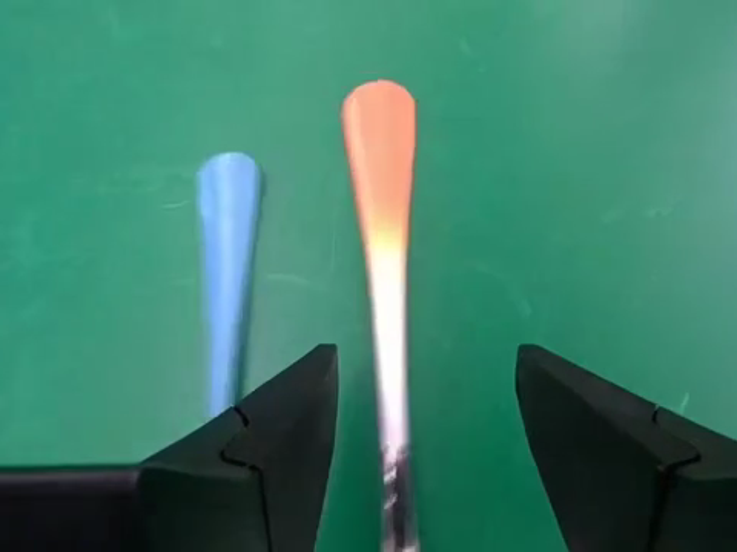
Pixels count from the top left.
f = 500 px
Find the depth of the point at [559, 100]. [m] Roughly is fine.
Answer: It's roughly 0.16 metres from the lens.
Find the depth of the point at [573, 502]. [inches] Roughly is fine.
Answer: 3 inches or so.
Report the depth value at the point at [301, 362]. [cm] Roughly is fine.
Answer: The depth is 10 centimetres.
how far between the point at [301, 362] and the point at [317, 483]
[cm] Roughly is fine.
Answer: That's roughly 2 centimetres.
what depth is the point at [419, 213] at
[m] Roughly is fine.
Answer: About 0.14 metres from the camera.
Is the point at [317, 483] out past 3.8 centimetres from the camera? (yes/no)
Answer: Yes.
